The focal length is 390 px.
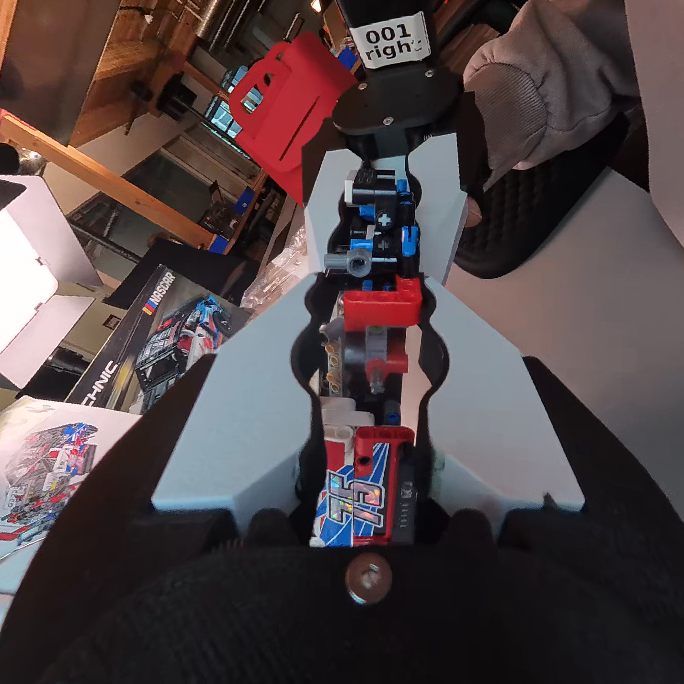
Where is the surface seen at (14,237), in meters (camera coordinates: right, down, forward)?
(-0.473, -0.158, 0.596)

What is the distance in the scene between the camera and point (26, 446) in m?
0.51

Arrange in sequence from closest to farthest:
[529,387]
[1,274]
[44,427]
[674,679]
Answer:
1. [674,679]
2. [529,387]
3. [44,427]
4. [1,274]

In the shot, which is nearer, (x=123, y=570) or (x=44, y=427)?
(x=123, y=570)

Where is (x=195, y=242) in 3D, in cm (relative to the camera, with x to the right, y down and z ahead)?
(-157.3, -113.3, 432.9)

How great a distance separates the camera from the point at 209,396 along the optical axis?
0.282 feet

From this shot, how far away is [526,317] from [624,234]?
8.7 cm

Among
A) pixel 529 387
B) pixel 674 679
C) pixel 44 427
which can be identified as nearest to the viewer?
pixel 674 679

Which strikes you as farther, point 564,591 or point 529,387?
point 529,387

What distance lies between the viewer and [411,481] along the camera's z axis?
0.14 metres

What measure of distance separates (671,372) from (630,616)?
0.20 metres

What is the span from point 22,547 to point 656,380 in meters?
0.56

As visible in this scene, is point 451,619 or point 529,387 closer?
point 451,619

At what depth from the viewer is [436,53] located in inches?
8.09

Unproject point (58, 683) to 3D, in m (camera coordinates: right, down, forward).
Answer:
(-0.030, 0.036, 0.048)

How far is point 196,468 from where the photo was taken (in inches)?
2.83

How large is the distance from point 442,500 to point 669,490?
0.562 feet

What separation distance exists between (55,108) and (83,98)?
0.904 ft

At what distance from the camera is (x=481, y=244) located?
1.148ft

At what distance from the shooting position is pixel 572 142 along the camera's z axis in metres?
0.27

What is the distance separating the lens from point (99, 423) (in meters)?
0.58

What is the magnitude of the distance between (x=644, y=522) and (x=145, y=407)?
2.355 ft

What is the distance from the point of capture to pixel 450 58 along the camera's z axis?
2551mm
